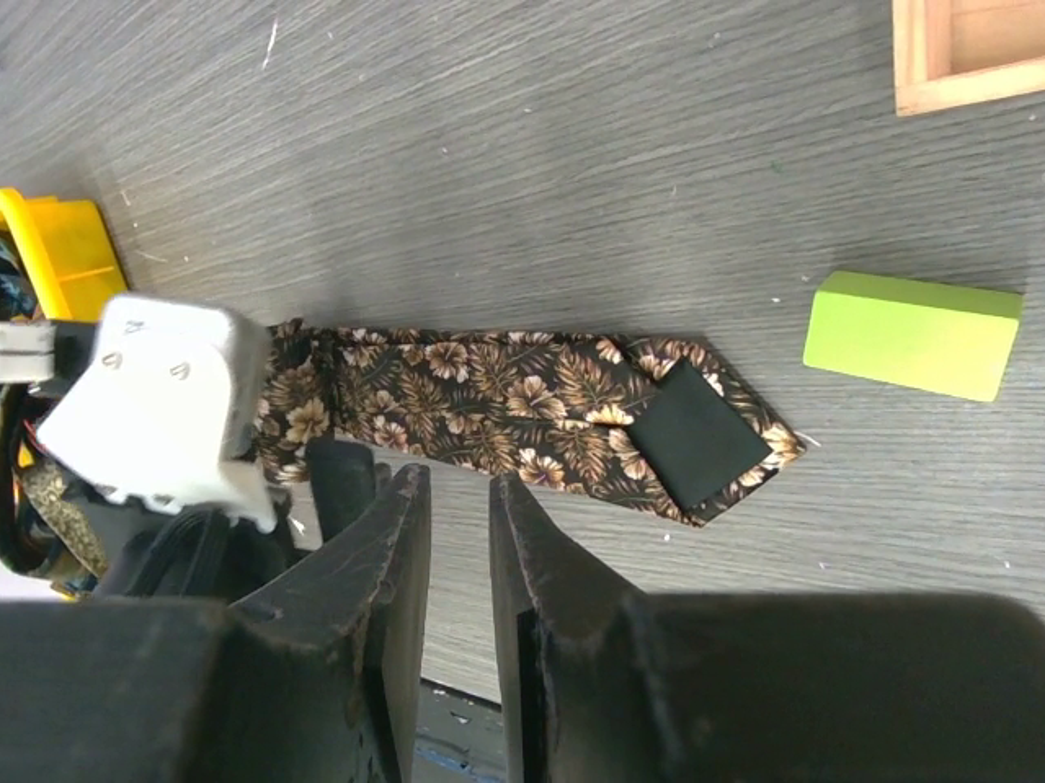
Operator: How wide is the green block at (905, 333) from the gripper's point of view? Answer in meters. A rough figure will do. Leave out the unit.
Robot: 0.03
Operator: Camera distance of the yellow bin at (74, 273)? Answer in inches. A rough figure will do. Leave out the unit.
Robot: 18
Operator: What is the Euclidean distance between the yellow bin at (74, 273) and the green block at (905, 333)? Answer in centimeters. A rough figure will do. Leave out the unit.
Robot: 47
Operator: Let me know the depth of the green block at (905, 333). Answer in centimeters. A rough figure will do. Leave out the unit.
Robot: 19
